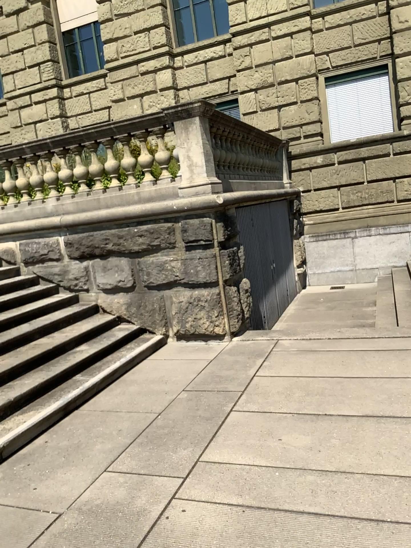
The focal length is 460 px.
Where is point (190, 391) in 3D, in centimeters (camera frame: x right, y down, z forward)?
(-13, 113, 417)

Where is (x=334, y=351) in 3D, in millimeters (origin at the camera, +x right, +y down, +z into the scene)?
(1349, 866, 4773)

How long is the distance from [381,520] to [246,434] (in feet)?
3.83

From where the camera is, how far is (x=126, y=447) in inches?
130

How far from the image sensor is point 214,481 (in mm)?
2721

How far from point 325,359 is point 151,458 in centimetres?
217

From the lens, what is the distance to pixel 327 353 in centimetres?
474

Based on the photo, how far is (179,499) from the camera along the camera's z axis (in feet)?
8.56

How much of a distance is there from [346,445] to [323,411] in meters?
0.52

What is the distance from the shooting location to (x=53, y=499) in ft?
9.13

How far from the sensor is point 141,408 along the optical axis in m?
3.93

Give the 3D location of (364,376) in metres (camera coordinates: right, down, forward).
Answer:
(1.40, 0.95, 4.01)

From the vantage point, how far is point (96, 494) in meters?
2.77

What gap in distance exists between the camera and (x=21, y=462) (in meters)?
3.30

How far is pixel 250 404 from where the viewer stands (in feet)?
12.3
